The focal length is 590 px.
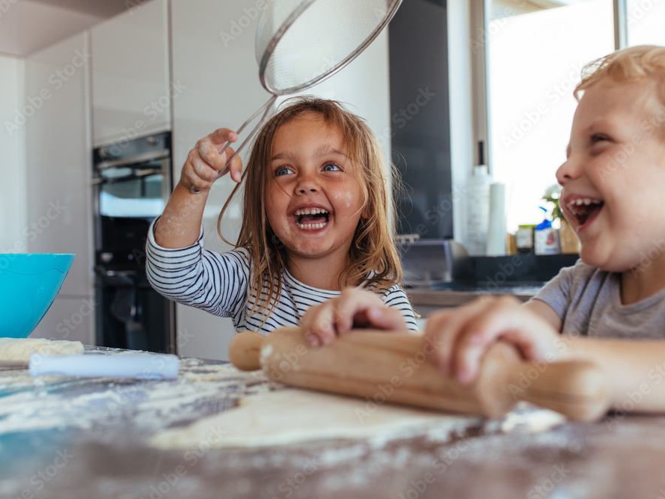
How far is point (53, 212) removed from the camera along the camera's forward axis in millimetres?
3216

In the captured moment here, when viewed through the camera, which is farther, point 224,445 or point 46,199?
point 46,199

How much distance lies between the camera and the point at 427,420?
408 millimetres

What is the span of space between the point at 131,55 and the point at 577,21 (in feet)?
6.19

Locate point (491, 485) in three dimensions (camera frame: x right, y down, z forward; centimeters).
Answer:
(8, 12, 29)

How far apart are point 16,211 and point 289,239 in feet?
9.92

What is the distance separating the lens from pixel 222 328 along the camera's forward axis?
7.41 ft

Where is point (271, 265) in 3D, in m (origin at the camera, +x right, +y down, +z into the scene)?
(-0.12, 0.03, 1.19)

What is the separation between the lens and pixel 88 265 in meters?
2.95

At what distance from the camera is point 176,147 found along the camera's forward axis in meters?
2.48

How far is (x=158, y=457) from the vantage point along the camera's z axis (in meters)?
0.35

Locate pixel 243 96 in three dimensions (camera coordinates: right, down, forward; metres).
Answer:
(-0.34, -0.58, 2.23)

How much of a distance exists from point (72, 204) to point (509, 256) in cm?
222

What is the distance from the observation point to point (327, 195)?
1.10 meters

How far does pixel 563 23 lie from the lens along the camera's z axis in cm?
211

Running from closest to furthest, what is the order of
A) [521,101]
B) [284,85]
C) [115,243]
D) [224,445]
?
1. [224,445]
2. [284,85]
3. [521,101]
4. [115,243]

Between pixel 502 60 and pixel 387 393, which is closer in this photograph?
pixel 387 393

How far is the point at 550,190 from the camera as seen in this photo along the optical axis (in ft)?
6.71

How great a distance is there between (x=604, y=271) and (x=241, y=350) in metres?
0.47

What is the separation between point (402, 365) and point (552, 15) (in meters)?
2.08

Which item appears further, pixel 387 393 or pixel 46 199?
pixel 46 199

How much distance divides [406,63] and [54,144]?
203 centimetres

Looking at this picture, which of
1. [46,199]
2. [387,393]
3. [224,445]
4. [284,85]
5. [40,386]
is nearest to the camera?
[224,445]
